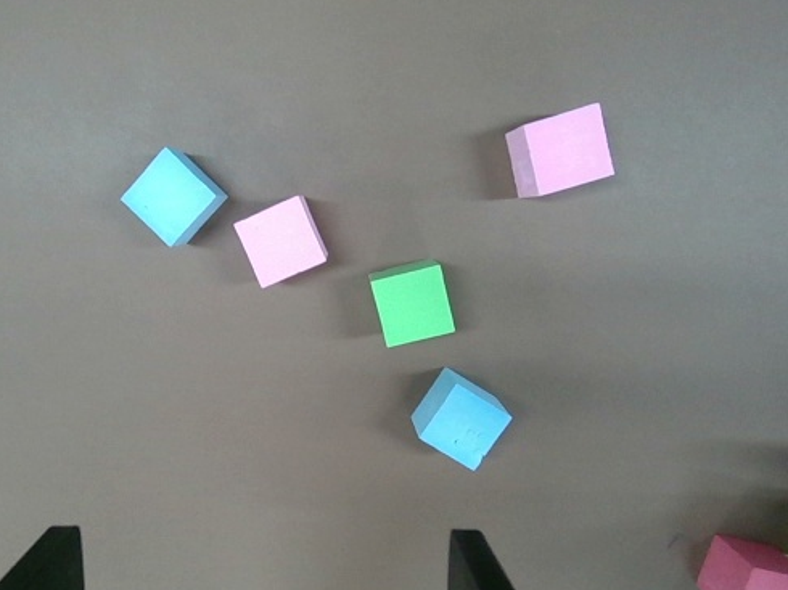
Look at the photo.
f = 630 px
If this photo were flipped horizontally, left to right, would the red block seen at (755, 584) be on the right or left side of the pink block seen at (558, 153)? left
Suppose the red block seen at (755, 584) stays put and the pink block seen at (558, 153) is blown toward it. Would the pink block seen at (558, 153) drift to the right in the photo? yes
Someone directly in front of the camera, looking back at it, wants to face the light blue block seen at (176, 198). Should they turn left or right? right
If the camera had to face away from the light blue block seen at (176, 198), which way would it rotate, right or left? right
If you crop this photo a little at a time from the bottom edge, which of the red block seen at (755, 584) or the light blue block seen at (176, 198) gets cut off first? the red block
